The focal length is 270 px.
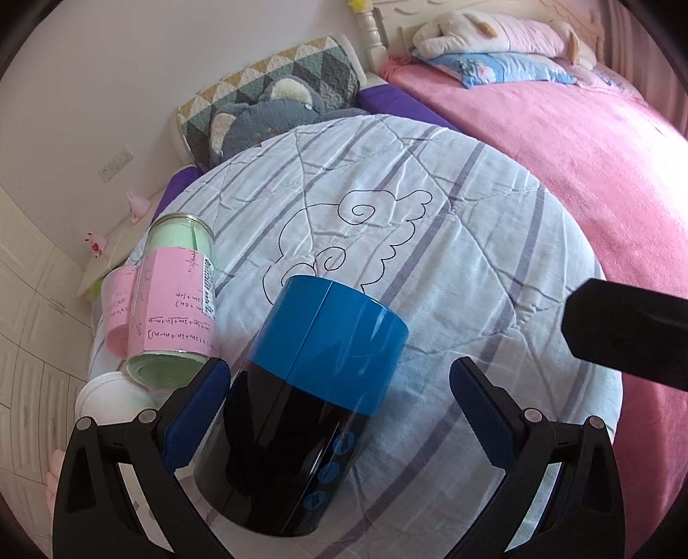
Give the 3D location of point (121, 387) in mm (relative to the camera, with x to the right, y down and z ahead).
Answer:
(-146, 70, 123)

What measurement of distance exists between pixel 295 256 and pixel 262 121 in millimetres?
690

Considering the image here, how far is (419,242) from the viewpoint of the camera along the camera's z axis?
16.7 cm

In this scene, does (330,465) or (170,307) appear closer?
(330,465)

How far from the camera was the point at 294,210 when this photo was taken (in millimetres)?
223

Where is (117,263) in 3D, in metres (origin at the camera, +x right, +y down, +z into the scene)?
(-1.005, -0.091, 0.894)

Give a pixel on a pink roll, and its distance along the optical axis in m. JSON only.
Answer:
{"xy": [116, 319], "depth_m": 0.159}

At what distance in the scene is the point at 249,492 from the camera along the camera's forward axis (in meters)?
0.07

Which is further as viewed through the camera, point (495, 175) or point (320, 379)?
point (495, 175)

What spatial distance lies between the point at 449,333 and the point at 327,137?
259mm

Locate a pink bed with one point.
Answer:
(581, 142)

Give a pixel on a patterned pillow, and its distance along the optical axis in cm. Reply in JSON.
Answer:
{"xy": [247, 84], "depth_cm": 68.6}

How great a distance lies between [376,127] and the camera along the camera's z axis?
262mm

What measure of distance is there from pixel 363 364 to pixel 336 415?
22 millimetres

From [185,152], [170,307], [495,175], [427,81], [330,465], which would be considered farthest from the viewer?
[185,152]

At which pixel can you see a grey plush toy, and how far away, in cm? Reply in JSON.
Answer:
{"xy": [266, 117], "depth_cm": 66.1}

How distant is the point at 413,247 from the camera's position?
0.17 m

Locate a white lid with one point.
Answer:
(112, 400)

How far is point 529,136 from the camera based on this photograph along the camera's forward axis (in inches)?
15.37

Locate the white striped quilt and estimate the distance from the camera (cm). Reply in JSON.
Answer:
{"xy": [430, 240], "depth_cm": 16.6}

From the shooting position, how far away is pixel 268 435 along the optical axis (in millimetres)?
82

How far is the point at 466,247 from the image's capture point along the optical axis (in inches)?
6.03
